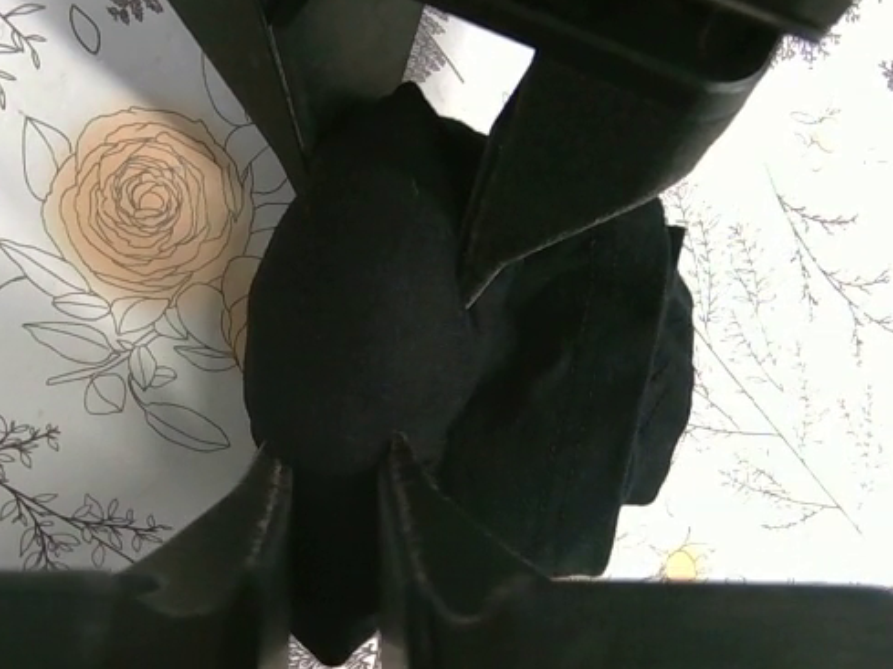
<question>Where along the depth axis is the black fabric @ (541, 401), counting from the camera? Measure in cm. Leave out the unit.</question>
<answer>15.3</answer>
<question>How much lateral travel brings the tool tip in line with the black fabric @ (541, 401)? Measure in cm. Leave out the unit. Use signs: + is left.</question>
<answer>-4.3</answer>
